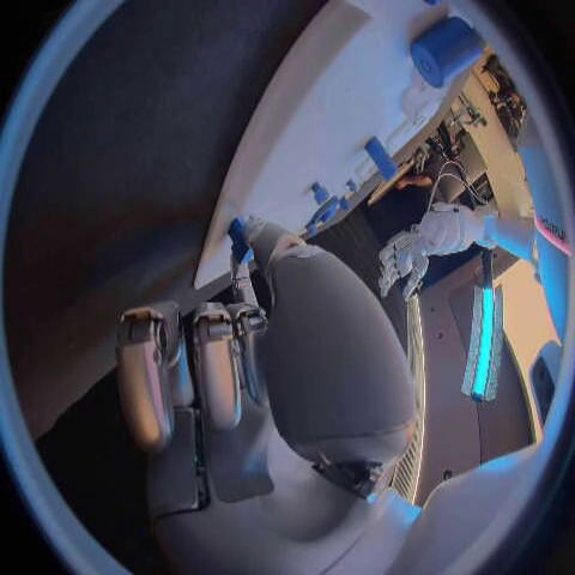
Question: Which has the larger depth value, the surface at (235, 234) or the surface at (313, 221)?
(A) the surface at (313, 221)
(B) the surface at (235, 234)
Answer: (A)

Question: Which has the larger depth value, the surface at (295, 170) or the surface at (143, 236)?
(A) the surface at (143, 236)
(B) the surface at (295, 170)
Answer: (B)

Question: Which has the larger depth value, the surface at (238, 170) or the surface at (164, 165)?
(A) the surface at (164, 165)
(B) the surface at (238, 170)
Answer: (B)

Question: What's the as-the-crow-flies distance from the surface at (313, 221) to the surface at (238, 170)?
(A) 235 millimeters
(B) 380 millimeters
(C) 999 millimeters
(D) 616 millimeters
Answer: (A)

Question: Looking at this photo, what's the depth of the surface at (225, 205)?
(A) 168 millimeters
(B) 492 millimeters
(C) 98 millimeters
(D) 288 millimeters
Answer: (C)

Question: What's the spatial distance between the surface at (225, 205) and the surface at (164, 165)?
(A) 67 millimeters
(B) 47 millimeters
(C) 33 millimeters
Answer: (B)

